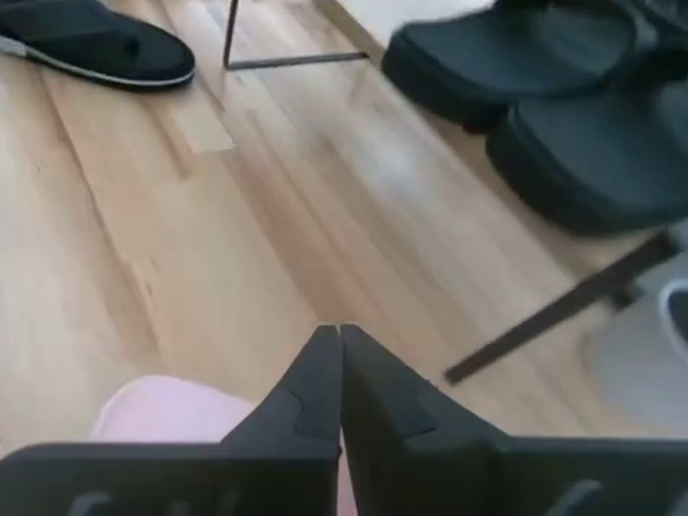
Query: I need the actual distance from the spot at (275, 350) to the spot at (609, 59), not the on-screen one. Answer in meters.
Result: 0.28 m
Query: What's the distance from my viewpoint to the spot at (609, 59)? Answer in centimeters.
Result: 30 cm
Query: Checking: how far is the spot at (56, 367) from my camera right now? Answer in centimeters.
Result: 26 cm
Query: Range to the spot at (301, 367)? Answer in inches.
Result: 3 in
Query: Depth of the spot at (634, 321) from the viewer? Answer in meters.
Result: 0.37 m
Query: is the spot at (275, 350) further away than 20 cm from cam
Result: yes
